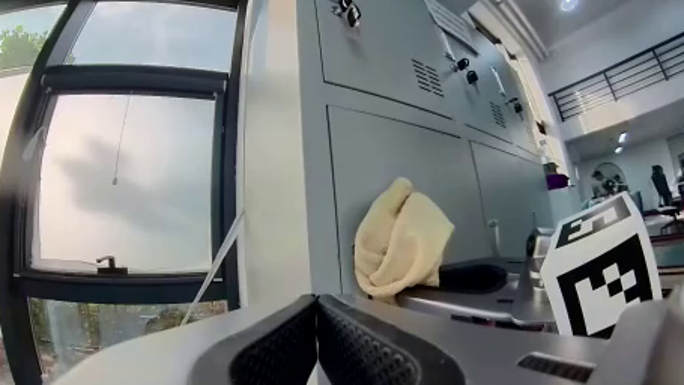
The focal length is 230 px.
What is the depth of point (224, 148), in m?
0.83
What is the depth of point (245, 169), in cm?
56.9
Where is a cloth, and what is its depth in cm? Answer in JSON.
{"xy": [400, 235], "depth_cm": 18.0}
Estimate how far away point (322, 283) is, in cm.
19.1
